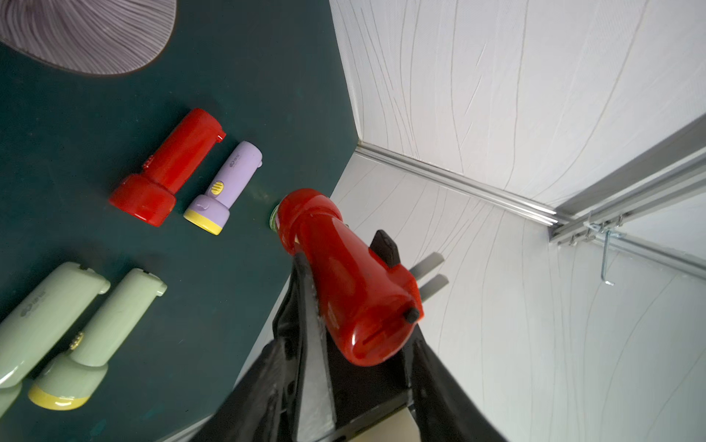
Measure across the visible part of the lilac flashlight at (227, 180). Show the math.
True span: about 11.8 cm
Edges: (199, 226), (251, 143)
Apparent span = sqrt((251 - 199)^2 + (226 - 143)^2) = 98 px
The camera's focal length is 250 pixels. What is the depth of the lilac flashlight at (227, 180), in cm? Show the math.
Distance from the camera = focal length * true span / apparent span = 250 * 11.8 / 98 = 30.1 cm
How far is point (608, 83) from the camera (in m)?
0.33
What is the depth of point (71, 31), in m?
0.16
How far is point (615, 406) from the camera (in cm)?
49.0
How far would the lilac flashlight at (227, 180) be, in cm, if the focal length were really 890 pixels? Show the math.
Distance from the camera = focal length * true span / apparent span = 890 * 11.8 / 98 = 107.2 cm
